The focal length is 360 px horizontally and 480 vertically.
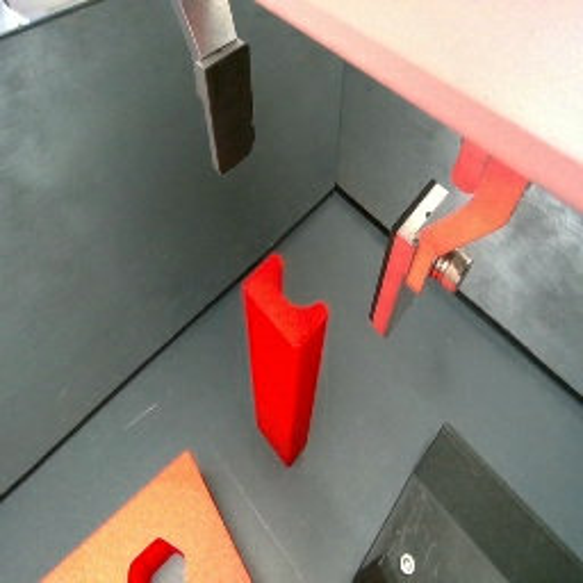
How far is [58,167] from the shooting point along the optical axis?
0.885ft

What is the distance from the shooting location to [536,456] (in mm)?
294

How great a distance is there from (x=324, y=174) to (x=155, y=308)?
0.22 metres

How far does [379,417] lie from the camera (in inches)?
12.03

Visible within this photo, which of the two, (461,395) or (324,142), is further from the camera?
(324,142)

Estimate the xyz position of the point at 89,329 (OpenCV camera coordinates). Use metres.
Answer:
(-0.158, 0.023, 0.286)

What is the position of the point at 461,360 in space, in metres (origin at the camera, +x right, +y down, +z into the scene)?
(0.166, 0.049, 0.333)

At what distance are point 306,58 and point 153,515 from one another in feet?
1.18

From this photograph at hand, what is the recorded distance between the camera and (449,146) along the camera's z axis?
364mm

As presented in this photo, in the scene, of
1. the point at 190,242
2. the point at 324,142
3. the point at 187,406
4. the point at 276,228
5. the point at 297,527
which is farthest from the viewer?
the point at 324,142

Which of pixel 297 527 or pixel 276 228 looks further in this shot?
pixel 276 228

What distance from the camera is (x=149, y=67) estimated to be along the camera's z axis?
0.30m

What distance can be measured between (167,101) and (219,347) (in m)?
0.17

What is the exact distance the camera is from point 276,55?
369mm

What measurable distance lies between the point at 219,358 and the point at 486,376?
246 mm

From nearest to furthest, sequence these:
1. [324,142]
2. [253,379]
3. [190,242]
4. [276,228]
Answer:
[253,379], [190,242], [276,228], [324,142]

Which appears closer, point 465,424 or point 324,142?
point 465,424

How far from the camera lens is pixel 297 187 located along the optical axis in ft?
1.29

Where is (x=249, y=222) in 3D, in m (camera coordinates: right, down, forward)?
(-0.036, -0.053, 0.362)

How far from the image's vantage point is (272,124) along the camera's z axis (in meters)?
0.37

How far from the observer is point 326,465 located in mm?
286

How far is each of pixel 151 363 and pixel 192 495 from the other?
0.12m

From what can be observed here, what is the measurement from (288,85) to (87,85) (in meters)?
0.19
